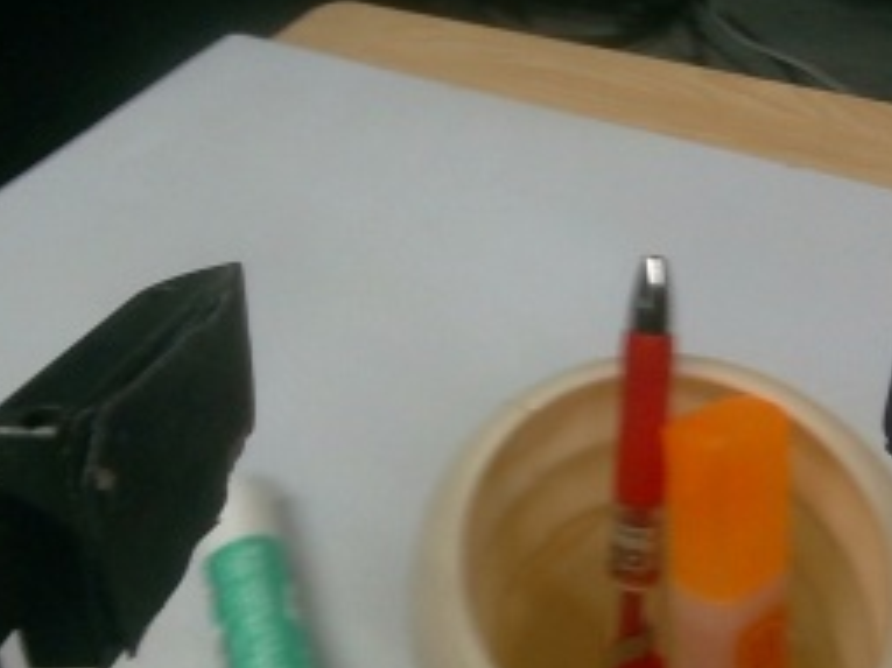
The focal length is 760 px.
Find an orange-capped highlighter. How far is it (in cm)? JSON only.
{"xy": [725, 438], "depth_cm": 14.8}
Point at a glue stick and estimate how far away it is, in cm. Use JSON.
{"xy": [250, 561], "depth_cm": 23.2}
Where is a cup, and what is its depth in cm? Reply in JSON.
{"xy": [851, 589], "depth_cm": 14.8}
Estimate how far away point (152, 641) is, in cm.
24.3
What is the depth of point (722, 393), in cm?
16.7
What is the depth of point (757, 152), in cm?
40.1
